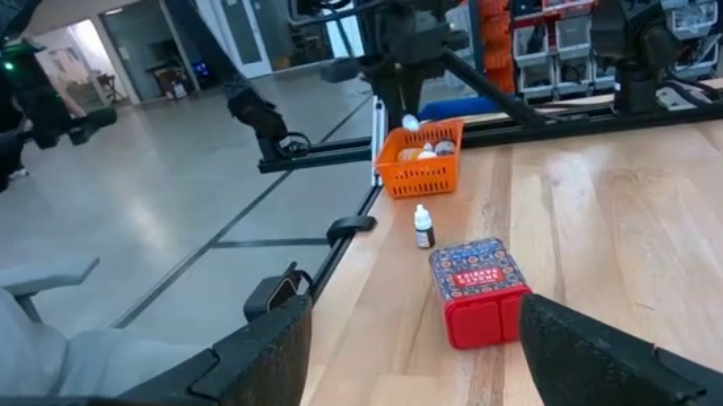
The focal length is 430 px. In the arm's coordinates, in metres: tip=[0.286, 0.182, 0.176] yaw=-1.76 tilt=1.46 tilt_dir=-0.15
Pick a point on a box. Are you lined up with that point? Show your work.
Box: at (479, 289)
Going straight down, the gripper lands: below the image
Offset right in the image ~ 0.035 m
Offset up in the image ~ 0.177 m
Image right, in the arm's axes = (cos(yaw), sin(yaw)) = (cos(-1.76), sin(-1.76)) = (-0.188, -0.982)
Image up, in the arm's axes = (-sin(yaw), cos(yaw)) = (0.982, -0.188)
Move = offset right * image right + offset up * image up = 0.035 * (-0.188, -0.982) + 0.177 * (0.982, -0.188) = (0.167, -0.068) m
Target = tip + move = (0.286, 0.182) + (0.167, -0.068) = (0.453, 0.114) m
Distance to move = sqrt(0.167**2 + (-0.068)**2) = 0.180 m
Lined up (within 0.02 m)? 0.180 >= 0.02, so no
